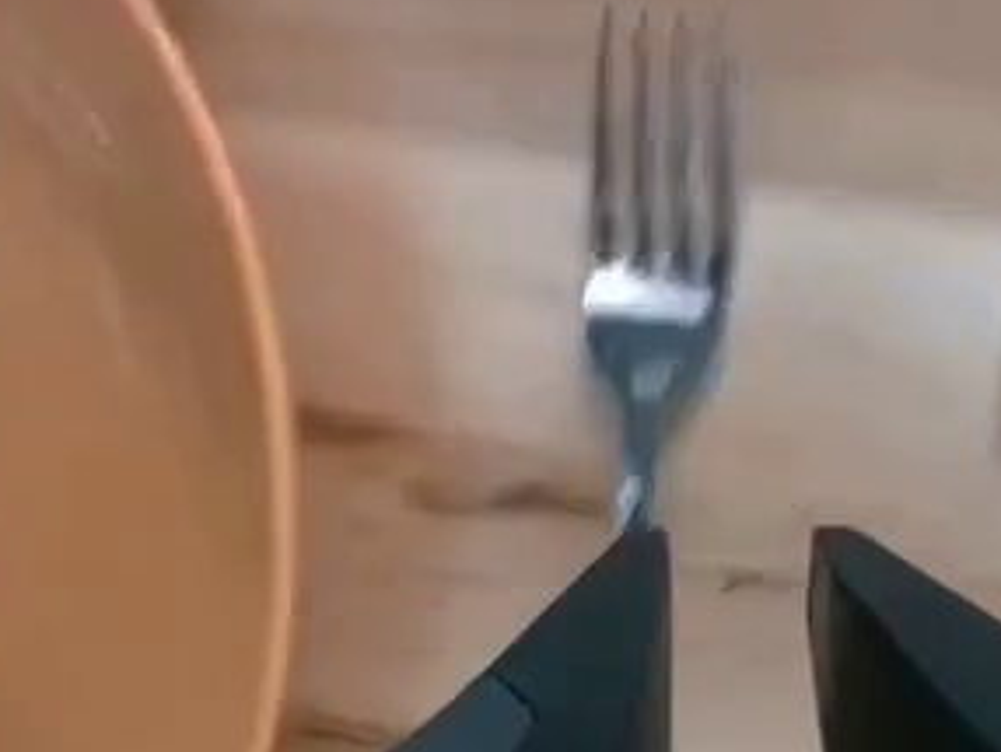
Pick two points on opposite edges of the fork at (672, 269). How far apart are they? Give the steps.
Actual size: about 2.2 cm
Opposite edges: (586, 266), (733, 272)
Size in pixels = sqrt((733 - 586)^2 + (272 - 266)^2) = 147 px
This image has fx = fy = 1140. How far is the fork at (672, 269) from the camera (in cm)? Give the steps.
Depth = focal length * actual size / size in pixels = 1140 * 2.2 / 147 = 17.1 cm
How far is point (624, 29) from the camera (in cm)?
17.1
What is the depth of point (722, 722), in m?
0.173
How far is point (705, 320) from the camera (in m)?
0.171
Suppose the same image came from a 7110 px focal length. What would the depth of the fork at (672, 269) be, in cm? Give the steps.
Depth = focal length * actual size / size in pixels = 7110 * 2.2 / 147 = 106.4 cm
